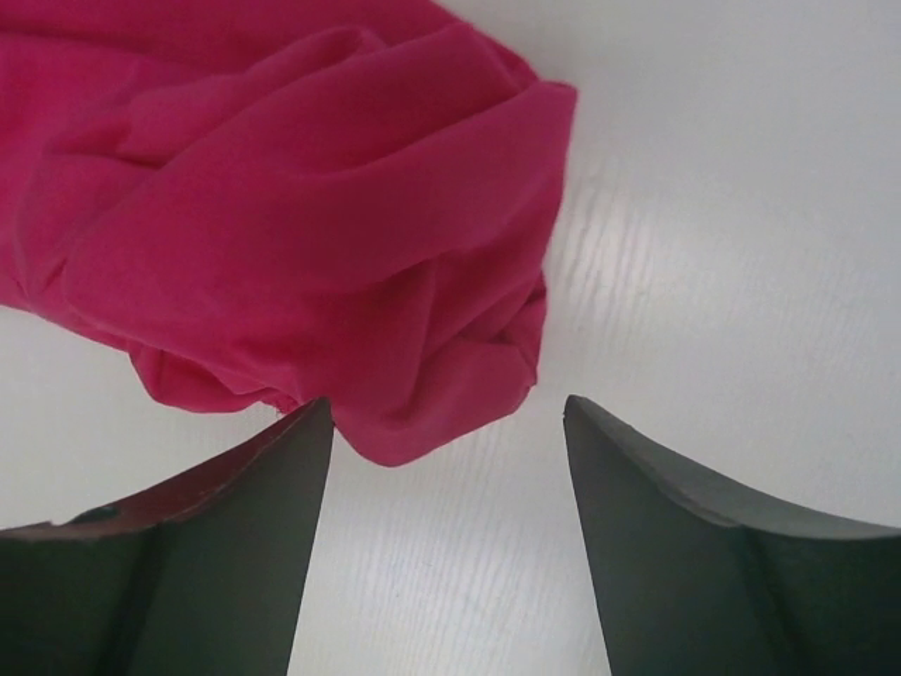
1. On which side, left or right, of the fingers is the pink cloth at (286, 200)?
left
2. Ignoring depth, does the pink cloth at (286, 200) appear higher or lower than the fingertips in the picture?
Higher
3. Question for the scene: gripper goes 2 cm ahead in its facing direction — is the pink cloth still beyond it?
Yes
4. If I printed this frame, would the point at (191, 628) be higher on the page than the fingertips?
No
